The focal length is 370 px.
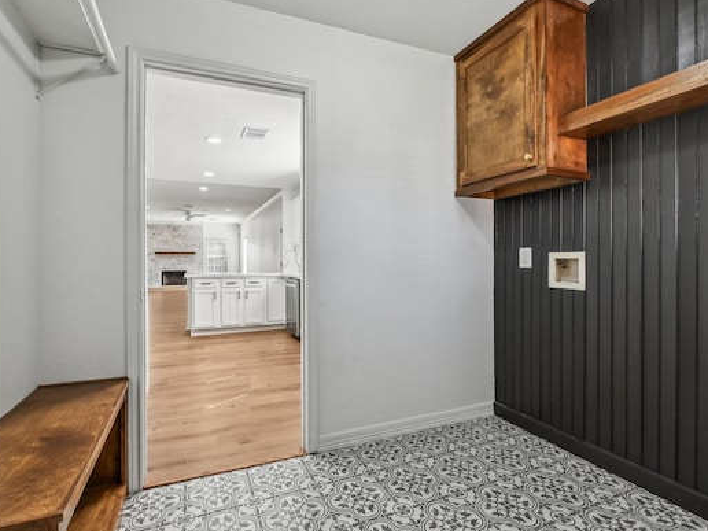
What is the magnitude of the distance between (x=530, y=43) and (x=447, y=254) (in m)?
1.28

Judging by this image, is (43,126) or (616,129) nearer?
(43,126)

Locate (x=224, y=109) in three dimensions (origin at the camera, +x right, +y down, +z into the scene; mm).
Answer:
(-1183, -1415, 3297)

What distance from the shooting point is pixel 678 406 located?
179 cm

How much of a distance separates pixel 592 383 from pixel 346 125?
6.63ft

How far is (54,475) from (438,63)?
2.88m

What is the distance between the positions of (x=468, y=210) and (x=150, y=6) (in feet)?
7.30

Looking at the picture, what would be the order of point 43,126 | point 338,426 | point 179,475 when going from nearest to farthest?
point 43,126
point 179,475
point 338,426

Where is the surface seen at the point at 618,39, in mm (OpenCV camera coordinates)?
(1359, -1174, 2021)

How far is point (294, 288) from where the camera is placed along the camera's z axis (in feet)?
18.4

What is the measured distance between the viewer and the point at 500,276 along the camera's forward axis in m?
2.74

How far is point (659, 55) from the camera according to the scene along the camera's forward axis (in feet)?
6.09

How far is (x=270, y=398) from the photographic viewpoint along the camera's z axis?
3061mm

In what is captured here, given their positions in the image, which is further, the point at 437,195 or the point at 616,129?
the point at 437,195

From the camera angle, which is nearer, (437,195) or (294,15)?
(294,15)

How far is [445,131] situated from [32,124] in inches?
90.7

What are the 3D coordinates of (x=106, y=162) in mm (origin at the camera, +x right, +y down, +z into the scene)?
(-1192, -493, 1712)

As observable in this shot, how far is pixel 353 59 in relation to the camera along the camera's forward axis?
230 cm

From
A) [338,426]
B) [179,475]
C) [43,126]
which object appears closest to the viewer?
[43,126]

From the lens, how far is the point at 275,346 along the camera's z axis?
499cm

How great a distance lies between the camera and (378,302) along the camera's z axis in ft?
7.82

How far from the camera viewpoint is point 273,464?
6.71ft

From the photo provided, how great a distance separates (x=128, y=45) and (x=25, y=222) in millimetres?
976
